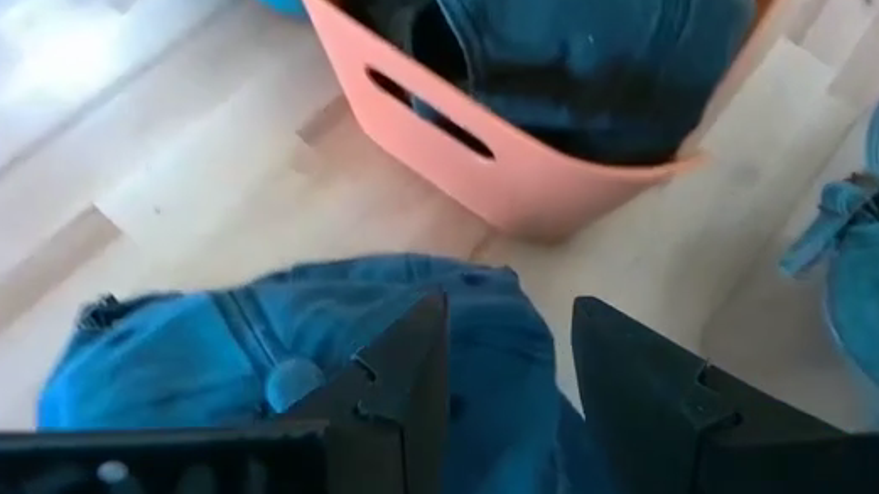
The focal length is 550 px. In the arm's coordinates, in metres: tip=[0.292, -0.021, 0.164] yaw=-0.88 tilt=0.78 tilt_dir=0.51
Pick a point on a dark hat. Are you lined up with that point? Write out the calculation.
Dark hat: pixel (581, 16)
Going straight down, the gripper lands at: (428, 405)
Offset right in the picture ≈ 0.032 m
Offset up in the picture ≈ 0.110 m
Picture right, in the arm's axes = (cos(yaw), sin(yaw)) = (cos(-0.88), sin(-0.88)) = (0.637, -0.771)
Picture up, in the arm's axes = (-sin(yaw), cos(yaw)) = (0.771, 0.637)
Move = offset right · picture right + offset up · picture up = 0.032 · (0.637, -0.771) + 0.110 · (0.771, 0.637) = (0.105, 0.045) m
New position = tip + move = (0.292, -0.021) + (0.105, 0.045) = (0.397, 0.024) m
Length of the move = √(0.105² + 0.045²) = 0.114 m
Lined up (within 0.02 m)? 0.114 ≥ 0.02, so no
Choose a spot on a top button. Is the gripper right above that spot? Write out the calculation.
Top button: pixel (289, 386)
Going straight down, the gripper lands at: (428, 405)
Offset right in the picture ≈ -0.053 m
Offset up in the picture ≈ -0.004 m
Picture right, in the arm's axes = (cos(yaw), sin(yaw)) = (cos(-0.88), sin(-0.88)) = (0.637, -0.771)
Picture up, in the arm's axes = (-sin(yaw), cos(yaw)) = (0.771, 0.637)
Move = offset right · picture right + offset up · picture up = -0.053 · (0.637, -0.771) + (-0.004) · (0.771, 0.637) = (-0.037, 0.038) m
New position = tip + move = (0.292, -0.021) + (-0.037, 0.038) = (0.255, 0.017) m
Length of the move = √((-0.037)² + 0.038²) = 0.053 m
Lined up (within 0.02 m)? 0.053 ≥ 0.02, so no
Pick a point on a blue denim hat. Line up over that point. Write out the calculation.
Blue denim hat: pixel (262, 354)
Going straight down, the gripper lands at: (428, 405)
Offset right in the picture ≈ -0.063 m
Offset up in the picture ≈ 0.005 m
Picture right, in the arm's axes = (cos(yaw), sin(yaw)) = (cos(-0.88), sin(-0.88)) = (0.637, -0.771)
Picture up, in the arm's axes = (-sin(yaw), cos(yaw)) = (0.771, 0.637)
Move = offset right · picture right + offset up · picture up = -0.063 · (0.637, -0.771) + 0.005 · (0.771, 0.637) = (-0.036, 0.052) m
New position = tip + move = (0.292, -0.021) + (-0.036, 0.052) = (0.256, 0.031) m
Length of the move = √((-0.036)² + 0.052²) = 0.063 m
Already lined up (within 0.02 m)? 0.063 ≥ 0.02, so no
